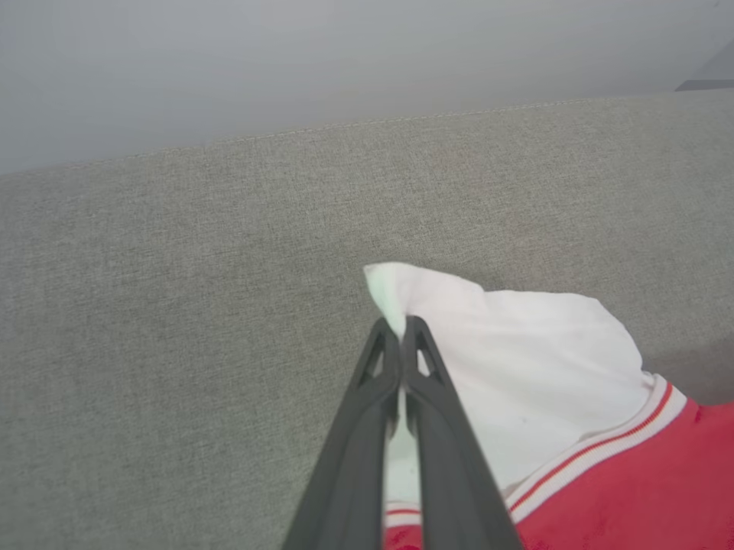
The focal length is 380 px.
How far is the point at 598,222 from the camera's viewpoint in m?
0.251

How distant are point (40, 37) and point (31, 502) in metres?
0.338

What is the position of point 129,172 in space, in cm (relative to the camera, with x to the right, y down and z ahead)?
(-14.6, -6.4, 24.2)

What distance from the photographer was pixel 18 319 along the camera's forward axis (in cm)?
21.0

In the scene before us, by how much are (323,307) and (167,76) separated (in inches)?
11.59

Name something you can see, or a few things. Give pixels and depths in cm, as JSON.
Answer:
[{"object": "smooth pale wall", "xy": [225, 69], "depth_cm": 35.8}]

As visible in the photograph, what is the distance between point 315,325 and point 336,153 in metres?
0.117

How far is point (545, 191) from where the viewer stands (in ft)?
0.842

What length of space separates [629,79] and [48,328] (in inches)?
23.45

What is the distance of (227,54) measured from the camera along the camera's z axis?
0.342 meters

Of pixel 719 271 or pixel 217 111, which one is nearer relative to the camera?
pixel 719 271

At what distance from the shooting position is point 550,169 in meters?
0.264

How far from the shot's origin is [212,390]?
202 mm

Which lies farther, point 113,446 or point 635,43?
point 635,43

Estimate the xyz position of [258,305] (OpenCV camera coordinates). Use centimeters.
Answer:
(-6.0, 1.7, 21.7)

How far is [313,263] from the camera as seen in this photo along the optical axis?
22.7 cm

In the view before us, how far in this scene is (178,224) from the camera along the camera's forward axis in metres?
0.231

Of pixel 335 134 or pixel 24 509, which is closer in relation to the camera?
pixel 24 509
